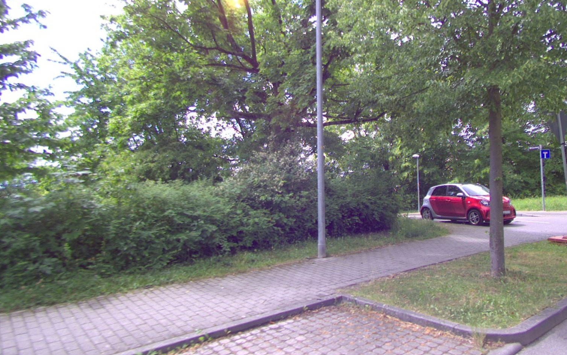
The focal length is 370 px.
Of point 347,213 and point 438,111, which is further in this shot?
point 347,213

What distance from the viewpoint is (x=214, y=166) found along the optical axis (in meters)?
15.9

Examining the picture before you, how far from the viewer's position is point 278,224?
826cm

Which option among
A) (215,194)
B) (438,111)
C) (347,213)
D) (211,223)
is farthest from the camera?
(347,213)

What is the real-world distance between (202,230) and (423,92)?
4267mm

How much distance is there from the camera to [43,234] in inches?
211

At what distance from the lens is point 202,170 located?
16.9 m

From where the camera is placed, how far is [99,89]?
20.5m

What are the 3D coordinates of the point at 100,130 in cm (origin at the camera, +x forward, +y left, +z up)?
(1970, 936, 229)

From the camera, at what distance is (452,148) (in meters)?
28.5

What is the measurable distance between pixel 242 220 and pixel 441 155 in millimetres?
23690

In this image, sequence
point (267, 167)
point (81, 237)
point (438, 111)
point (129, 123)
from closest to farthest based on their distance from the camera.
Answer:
1. point (438, 111)
2. point (81, 237)
3. point (267, 167)
4. point (129, 123)

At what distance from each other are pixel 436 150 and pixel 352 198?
21.5 meters

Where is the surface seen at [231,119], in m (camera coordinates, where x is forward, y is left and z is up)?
(25.85, 3.51, 3.83)

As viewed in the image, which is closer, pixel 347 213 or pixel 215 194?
pixel 215 194

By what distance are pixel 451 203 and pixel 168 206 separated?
11.3 m

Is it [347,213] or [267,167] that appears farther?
[347,213]

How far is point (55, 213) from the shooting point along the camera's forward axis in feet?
19.7

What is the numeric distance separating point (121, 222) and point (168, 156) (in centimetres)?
934

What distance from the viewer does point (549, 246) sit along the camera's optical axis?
7.69m

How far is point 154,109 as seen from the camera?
1540cm

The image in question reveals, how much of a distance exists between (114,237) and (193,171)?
11048 millimetres

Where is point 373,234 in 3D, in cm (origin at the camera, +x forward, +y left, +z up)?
(895, -219, -133)
